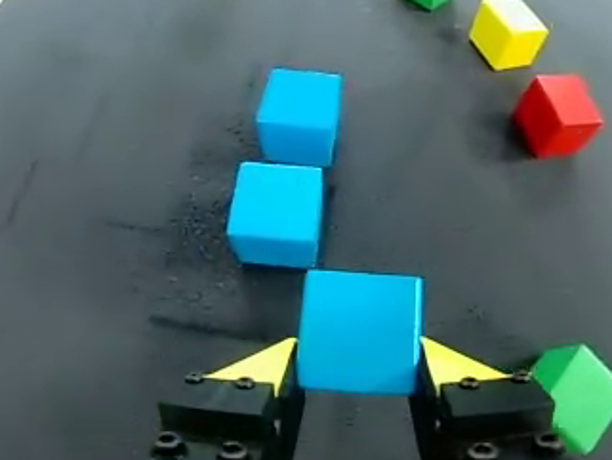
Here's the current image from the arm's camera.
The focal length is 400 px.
> Tell me how far into the scene the end blue cube seen at <357, 329> sits, measured from the camera.
Options: 7.7 in | 3.8 in
3.8 in
> Which is farther out, the surface at <269, 33> or the surface at <170, 283>?
Options: the surface at <170, 283> | the surface at <269, 33>
the surface at <269, 33>
> The surface at <351, 147> — depth?
Options: 2.3 in | 7.2 in | 4.1 in
7.2 in
> Depth to the surface at <18, 212>, please.
Options: 3.5 in | 1.8 in | 6.9 in
6.9 in
> distance camera the surface at <494, 292>
Options: 11.9 in | 6.0 in
6.0 in
